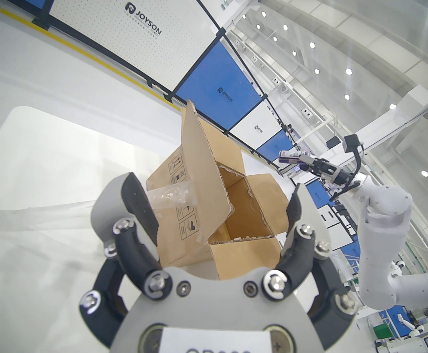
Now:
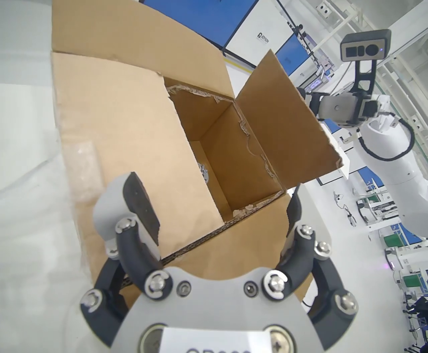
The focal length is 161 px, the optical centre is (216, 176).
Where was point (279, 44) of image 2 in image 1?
[270, 135]
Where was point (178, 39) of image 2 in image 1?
[221, 142]
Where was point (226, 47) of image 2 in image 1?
[230, 131]
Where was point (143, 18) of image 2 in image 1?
[209, 132]
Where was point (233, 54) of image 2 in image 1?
[235, 137]
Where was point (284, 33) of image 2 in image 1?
[275, 128]
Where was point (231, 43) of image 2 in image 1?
[234, 129]
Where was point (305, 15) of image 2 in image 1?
[292, 115]
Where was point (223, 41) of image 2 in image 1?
[228, 127]
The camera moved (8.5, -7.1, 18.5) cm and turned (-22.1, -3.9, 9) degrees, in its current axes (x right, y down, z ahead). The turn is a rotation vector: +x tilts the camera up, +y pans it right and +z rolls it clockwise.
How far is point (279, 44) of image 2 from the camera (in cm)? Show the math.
In image 1: (270, 135)
Lens distortion: too large to triangulate
Depth by eye ≈ 286.5 cm
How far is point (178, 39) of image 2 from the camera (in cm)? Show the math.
In image 1: (221, 142)
Lens distortion: too large to triangulate
Depth by eye ≈ 26.6 cm
